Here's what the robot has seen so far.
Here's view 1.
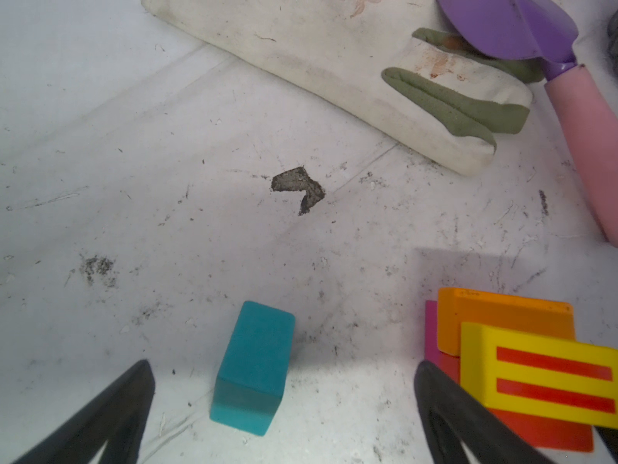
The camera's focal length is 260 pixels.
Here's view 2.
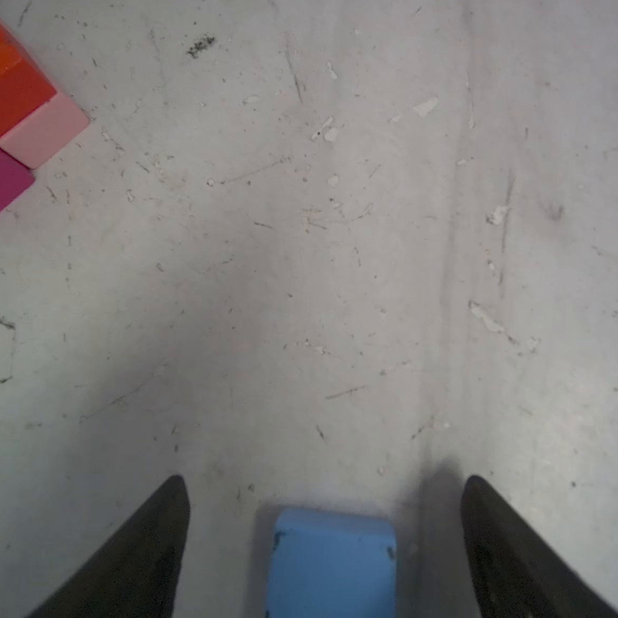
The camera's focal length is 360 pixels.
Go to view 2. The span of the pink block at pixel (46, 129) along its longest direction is 3.0cm.
